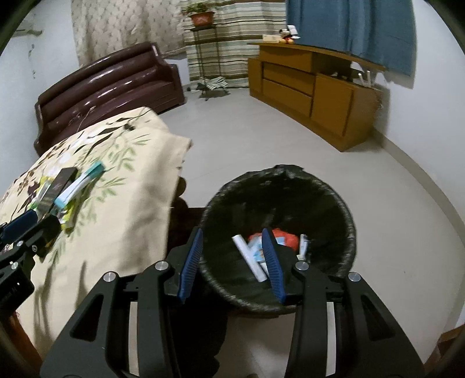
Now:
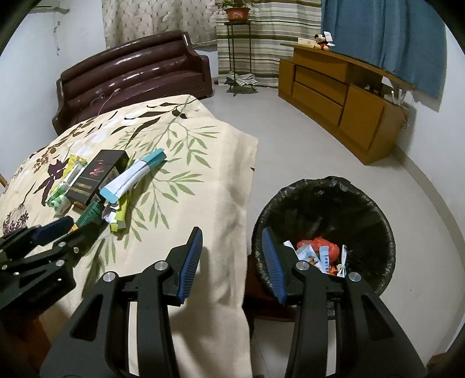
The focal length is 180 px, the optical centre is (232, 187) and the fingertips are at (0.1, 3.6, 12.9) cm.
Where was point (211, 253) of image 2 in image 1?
[120, 242]
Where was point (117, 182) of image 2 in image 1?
[66, 192]
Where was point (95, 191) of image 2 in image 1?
[55, 201]
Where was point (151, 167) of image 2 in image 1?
[91, 177]
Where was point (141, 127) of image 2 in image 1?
[95, 144]
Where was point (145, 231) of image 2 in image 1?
[83, 228]
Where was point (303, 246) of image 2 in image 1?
[254, 239]
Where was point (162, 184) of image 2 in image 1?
[99, 190]
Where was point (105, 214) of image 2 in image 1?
[59, 218]
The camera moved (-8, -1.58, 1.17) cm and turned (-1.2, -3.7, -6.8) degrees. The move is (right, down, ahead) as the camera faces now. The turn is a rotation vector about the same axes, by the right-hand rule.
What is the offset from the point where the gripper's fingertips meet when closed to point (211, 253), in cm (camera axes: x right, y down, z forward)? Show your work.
Same point in image 1: (120, 242)
Lens distortion: too large to triangulate
Depth ≈ 12.9 cm
Right of the camera ≈ -1.6 cm
Down from the camera ≈ 5.0 cm
From the fingertips = (right, down, depth) - fingertips = (-1.6, 5.0, 12.9) - (0.1, 3.6, 12.9) = (-1.7, 1.4, 0.0) cm
Between the fingers? maybe
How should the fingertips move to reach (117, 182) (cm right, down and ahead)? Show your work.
Same point in image 1: (66, 192)
Lens distortion: too large to triangulate
Depth ≈ 14.7 cm
Right of the camera ≈ -11.1 cm
Down from the camera ≈ -0.5 cm
From the fingertips = (right, down, depth) - fingertips = (-11.1, -0.5, 14.7) - (0.1, 3.6, 12.9) = (-11.2, -4.1, 1.8) cm
Between the fingers? no
